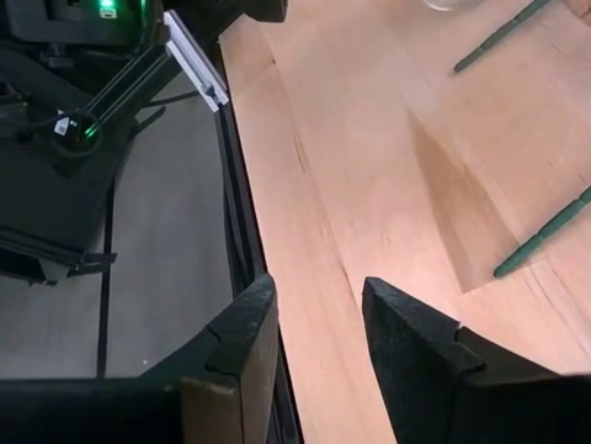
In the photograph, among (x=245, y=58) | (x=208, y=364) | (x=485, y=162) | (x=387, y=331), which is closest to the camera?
(x=208, y=364)

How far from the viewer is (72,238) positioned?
6.845ft

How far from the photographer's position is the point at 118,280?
188.3 cm

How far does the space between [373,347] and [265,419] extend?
1.17 inches

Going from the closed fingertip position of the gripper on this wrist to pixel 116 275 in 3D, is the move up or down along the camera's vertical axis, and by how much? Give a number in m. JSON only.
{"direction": "down", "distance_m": 0.240}

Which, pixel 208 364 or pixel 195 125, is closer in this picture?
pixel 208 364

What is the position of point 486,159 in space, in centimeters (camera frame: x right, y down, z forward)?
(9.5, -3.1, 19.9)

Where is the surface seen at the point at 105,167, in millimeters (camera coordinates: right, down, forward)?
(-1084, -312, 2251)

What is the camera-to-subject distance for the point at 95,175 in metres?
2.20

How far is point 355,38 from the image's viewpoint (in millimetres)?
291

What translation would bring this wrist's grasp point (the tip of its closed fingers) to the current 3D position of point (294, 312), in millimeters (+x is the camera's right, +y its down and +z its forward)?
(-9, 34, 124)

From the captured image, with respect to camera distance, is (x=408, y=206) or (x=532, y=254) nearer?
(x=532, y=254)

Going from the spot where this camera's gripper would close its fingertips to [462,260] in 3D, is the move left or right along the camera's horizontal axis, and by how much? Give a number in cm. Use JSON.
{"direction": "right", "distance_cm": 6.9}

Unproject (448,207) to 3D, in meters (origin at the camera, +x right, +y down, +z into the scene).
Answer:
(0.077, -0.007, 0.202)

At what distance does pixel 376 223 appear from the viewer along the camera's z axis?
0.22 m

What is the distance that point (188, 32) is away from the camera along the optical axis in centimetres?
36.4

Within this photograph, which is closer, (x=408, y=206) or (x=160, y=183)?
(x=408, y=206)

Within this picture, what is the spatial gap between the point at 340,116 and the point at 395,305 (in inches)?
8.10

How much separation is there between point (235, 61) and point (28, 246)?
6.479 feet

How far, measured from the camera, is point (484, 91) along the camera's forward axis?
0.703ft

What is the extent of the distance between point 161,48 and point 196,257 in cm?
122.1

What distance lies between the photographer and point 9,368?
2.23 metres

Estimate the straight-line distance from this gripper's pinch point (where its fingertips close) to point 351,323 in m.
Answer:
0.11

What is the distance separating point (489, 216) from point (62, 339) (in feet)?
7.54

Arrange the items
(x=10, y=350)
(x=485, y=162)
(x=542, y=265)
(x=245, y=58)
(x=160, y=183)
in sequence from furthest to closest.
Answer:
1. (x=10, y=350)
2. (x=160, y=183)
3. (x=245, y=58)
4. (x=485, y=162)
5. (x=542, y=265)

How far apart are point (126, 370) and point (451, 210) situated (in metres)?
1.70

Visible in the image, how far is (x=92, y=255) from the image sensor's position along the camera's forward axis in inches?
83.23
